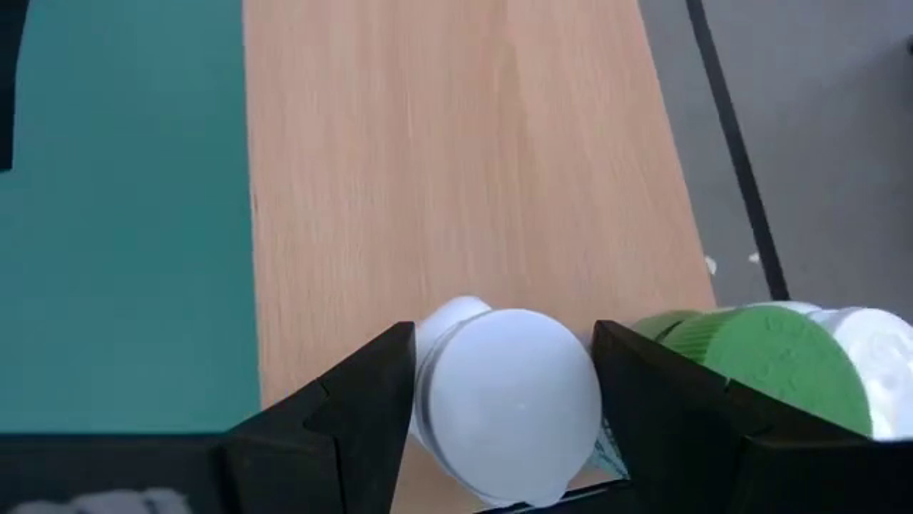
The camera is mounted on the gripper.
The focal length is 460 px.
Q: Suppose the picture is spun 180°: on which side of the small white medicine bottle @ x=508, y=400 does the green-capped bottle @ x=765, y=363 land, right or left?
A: Left
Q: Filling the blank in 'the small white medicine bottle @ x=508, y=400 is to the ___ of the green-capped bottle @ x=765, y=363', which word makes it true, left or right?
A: Left
